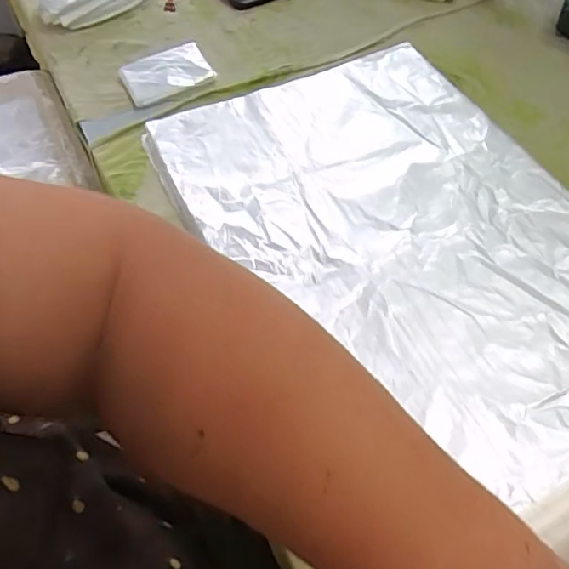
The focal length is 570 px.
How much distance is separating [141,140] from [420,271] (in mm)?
302

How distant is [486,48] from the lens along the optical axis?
0.610 m

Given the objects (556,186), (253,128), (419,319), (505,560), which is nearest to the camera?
(505,560)

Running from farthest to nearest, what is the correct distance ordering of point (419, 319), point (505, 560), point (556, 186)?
point (556, 186), point (419, 319), point (505, 560)

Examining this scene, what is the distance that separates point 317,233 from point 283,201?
0.048 m

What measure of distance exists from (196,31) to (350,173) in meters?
0.309

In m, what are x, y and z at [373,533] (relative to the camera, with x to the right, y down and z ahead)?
(0.033, 0.089, 0.211)

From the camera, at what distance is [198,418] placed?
0.731ft

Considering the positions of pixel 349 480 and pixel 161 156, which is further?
pixel 161 156

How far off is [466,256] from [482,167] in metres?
0.109

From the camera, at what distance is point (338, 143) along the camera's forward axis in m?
0.519

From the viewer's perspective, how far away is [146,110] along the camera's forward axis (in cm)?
57.5

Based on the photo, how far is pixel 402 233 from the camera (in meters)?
0.457

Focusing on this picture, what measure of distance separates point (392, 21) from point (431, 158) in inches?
10.09

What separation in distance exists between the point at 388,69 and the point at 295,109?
0.402 ft

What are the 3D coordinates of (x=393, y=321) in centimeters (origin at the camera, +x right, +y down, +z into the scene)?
(8.0, 2.7, 41.3)

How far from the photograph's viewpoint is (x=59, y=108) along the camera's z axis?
66.0 centimetres

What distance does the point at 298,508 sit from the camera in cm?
21.8

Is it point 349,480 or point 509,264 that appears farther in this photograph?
point 509,264

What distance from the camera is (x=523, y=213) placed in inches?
18.24

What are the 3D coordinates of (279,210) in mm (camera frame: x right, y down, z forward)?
(-4, -64, 483)

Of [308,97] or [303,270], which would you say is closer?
[303,270]

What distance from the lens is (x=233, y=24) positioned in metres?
0.672
